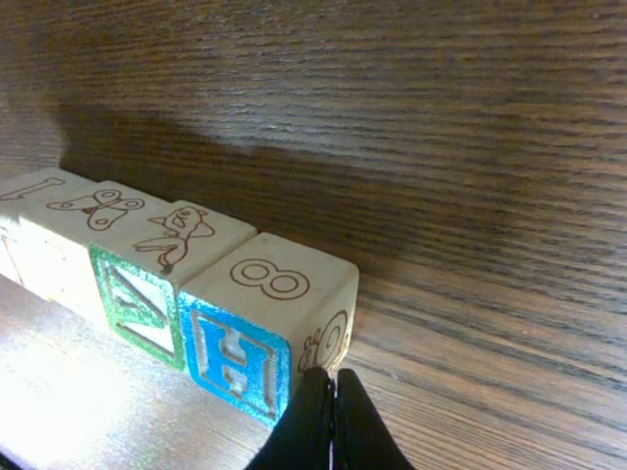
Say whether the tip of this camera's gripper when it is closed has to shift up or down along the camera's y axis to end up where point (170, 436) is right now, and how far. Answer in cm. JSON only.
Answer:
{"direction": "down", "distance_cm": 6.5}

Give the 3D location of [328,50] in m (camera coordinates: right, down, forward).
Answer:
(0.003, -0.038, 0.086)

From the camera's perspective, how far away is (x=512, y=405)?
0.322 feet

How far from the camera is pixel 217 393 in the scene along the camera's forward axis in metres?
0.101

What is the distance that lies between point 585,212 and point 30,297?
25.5 centimetres

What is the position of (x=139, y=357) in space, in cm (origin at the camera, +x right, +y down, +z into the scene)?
(-7.8, 5.5, 19.2)

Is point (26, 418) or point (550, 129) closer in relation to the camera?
point (550, 129)

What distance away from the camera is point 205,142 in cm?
11.5

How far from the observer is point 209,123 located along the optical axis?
111 millimetres

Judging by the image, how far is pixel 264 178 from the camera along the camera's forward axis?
4.29 inches

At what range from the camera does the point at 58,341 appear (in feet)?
0.774

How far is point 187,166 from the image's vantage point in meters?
0.122

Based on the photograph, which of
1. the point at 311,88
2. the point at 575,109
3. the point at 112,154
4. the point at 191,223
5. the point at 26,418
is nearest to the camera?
the point at 575,109

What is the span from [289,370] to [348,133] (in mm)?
51

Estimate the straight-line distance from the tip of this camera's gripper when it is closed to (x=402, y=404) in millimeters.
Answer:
33

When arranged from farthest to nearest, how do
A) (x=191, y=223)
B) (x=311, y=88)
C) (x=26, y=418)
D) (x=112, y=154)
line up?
(x=26, y=418) → (x=112, y=154) → (x=191, y=223) → (x=311, y=88)

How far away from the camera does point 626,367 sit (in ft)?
0.264

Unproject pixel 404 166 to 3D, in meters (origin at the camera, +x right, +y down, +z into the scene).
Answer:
(0.019, -0.014, 0.088)

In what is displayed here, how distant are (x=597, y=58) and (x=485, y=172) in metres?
0.025

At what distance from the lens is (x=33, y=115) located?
0.507ft

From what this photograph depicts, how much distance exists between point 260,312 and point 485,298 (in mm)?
48

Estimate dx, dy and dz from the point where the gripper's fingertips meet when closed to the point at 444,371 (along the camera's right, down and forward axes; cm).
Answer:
(2.9, 0.0, 1.0)

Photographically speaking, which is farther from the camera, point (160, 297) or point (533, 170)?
point (160, 297)

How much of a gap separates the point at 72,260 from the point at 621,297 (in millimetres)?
124

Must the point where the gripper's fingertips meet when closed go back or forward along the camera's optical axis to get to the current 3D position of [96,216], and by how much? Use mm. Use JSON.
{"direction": "forward", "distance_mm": 22}

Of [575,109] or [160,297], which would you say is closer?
[575,109]

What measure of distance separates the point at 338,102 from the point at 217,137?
0.038 m
